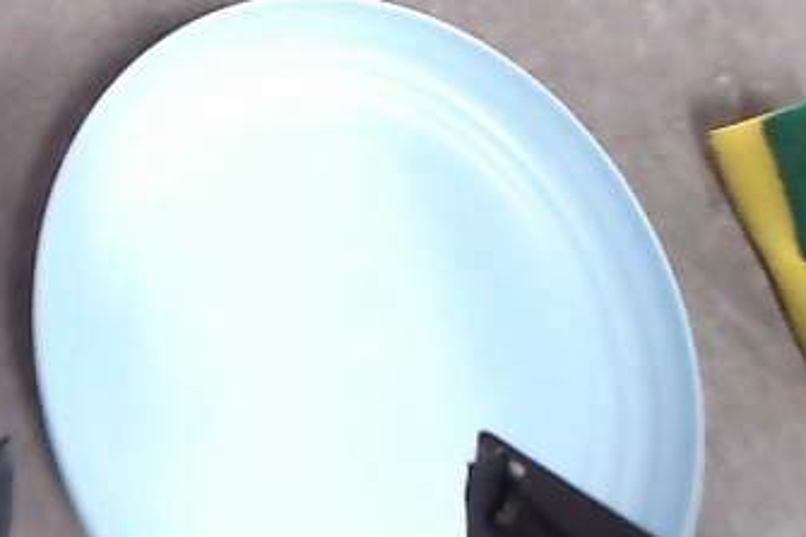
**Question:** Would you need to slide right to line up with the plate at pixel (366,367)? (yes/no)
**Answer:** Yes.

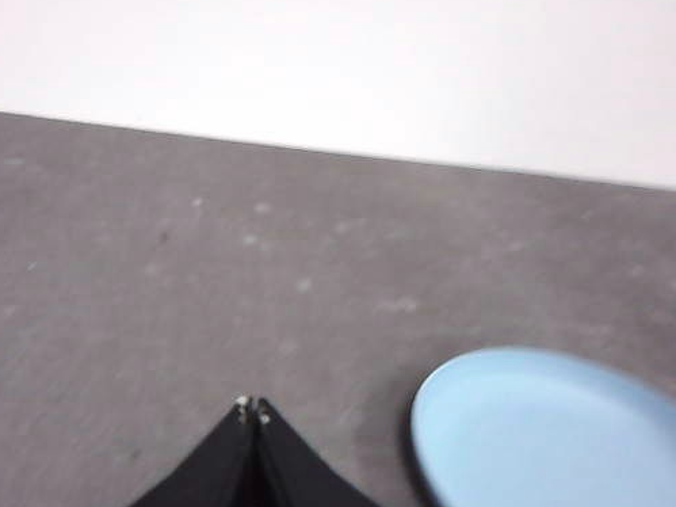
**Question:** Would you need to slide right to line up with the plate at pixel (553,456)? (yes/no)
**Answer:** Yes.

